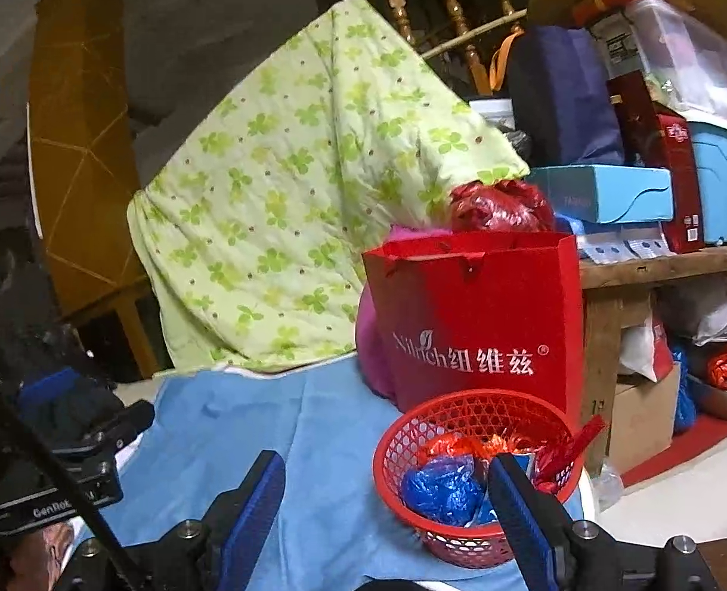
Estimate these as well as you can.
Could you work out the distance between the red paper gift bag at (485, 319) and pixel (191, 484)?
Looks like 64 cm.
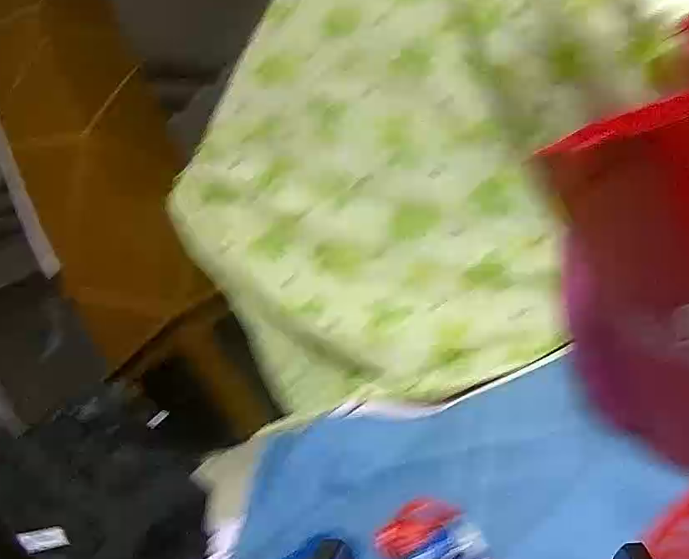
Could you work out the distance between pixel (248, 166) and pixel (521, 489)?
Looks like 108 cm.
